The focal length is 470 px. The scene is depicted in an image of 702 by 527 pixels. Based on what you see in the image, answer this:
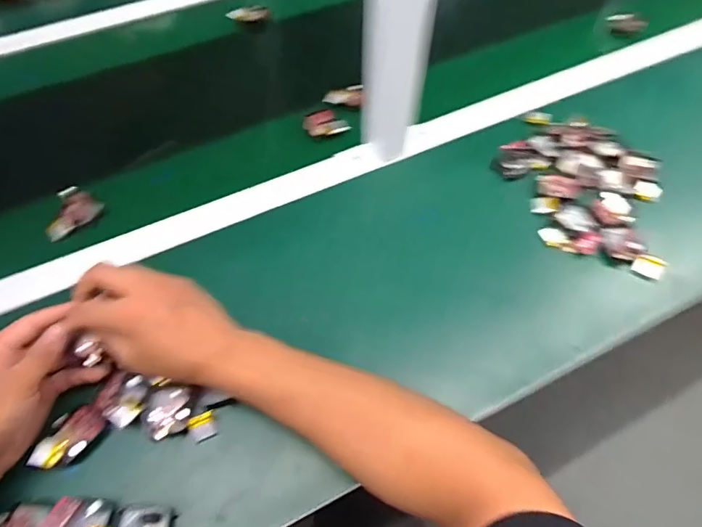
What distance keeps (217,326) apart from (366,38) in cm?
30.9

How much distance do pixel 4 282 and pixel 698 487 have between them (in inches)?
51.69

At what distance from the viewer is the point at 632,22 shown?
0.679 m

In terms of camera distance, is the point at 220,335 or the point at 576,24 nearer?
the point at 220,335

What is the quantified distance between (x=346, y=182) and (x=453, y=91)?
30.3cm

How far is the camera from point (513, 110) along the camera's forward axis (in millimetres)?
607

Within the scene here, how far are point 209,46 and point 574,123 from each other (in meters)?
0.553

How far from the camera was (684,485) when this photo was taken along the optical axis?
1036 millimetres

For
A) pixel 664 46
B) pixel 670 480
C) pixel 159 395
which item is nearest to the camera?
pixel 159 395

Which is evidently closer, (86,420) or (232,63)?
(86,420)

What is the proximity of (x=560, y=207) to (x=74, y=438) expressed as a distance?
0.525 meters

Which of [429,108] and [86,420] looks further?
[429,108]

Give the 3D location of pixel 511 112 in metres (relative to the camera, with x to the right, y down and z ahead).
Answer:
(0.206, -0.194, 0.606)

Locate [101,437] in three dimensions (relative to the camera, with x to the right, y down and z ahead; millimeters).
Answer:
(-212, 148, 400)

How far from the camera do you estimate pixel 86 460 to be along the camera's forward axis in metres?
0.393

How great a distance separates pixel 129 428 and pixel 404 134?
1.344 ft

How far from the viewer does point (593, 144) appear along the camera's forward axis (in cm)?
55.0

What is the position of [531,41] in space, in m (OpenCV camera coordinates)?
(0.275, -0.338, 0.718)

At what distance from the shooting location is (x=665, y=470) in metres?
1.072

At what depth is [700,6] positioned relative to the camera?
791 millimetres

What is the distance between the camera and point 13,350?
1.235 ft

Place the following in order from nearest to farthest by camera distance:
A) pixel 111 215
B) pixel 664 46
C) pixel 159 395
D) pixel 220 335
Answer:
pixel 220 335, pixel 159 395, pixel 111 215, pixel 664 46

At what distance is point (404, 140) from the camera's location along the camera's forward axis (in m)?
0.556
